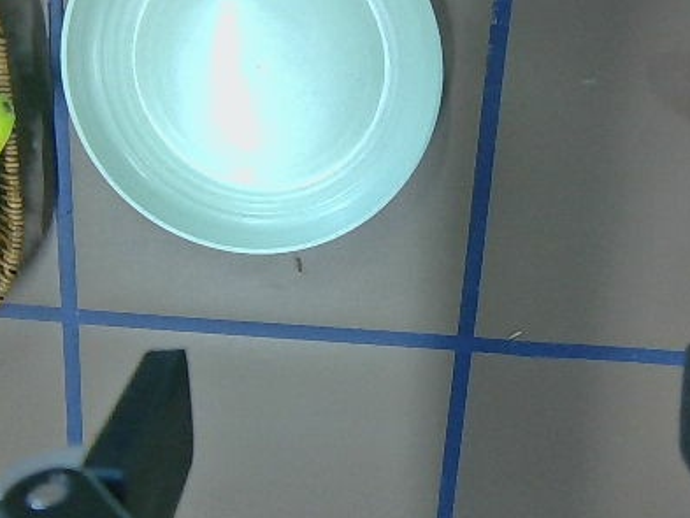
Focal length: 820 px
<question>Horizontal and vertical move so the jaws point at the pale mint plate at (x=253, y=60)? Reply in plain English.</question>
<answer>83 millimeters to the left and 35 millimeters up, then it's aligned.</answer>
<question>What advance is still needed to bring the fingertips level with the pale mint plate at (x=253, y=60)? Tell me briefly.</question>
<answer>About 293 millimeters, forward only.</answer>
